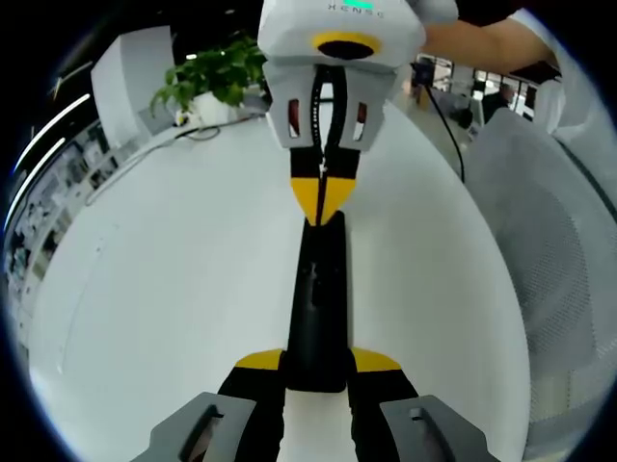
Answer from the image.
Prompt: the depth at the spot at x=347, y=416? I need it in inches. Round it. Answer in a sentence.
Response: The camera is separated from the spot at x=347, y=416 by 4in.

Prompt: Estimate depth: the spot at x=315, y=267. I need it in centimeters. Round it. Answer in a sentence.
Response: Relative to the camera, the spot at x=315, y=267 sits at a depth of 16cm.

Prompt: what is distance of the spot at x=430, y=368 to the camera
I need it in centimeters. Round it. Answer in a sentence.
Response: The spot at x=430, y=368 lies at roughly 11cm from the camera.

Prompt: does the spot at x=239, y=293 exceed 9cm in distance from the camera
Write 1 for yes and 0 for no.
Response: 1

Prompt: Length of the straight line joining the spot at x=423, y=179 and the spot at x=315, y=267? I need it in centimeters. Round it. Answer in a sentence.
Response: Between the spot at x=423, y=179 and the spot at x=315, y=267, the distance is 21cm.

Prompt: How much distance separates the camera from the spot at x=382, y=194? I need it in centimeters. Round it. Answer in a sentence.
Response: Looking through the camera, the spot at x=382, y=194 is about 23cm away.

